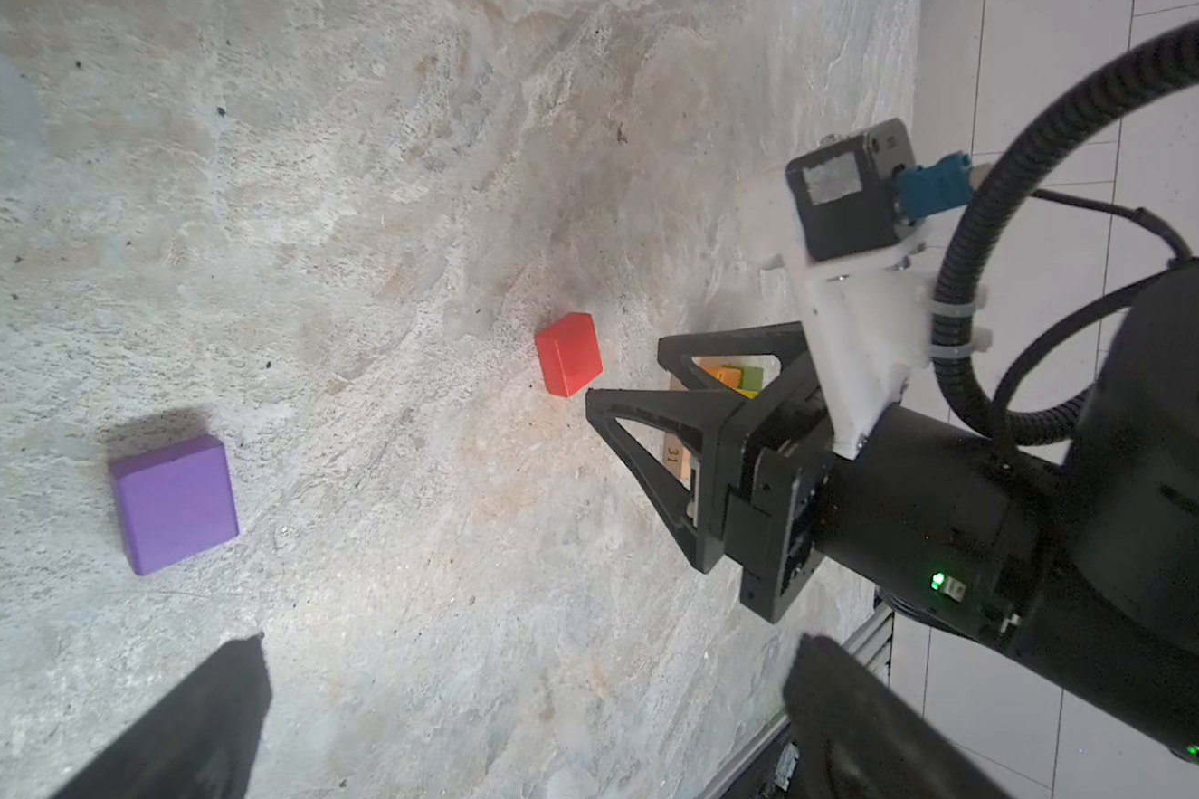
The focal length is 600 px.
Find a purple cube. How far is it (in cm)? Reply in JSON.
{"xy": [170, 487], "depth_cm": 18.1}
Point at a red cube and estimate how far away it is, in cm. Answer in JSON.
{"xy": [568, 347], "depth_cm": 29.8}
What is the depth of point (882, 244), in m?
0.17
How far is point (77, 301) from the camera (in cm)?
17.5
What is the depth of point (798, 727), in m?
0.09
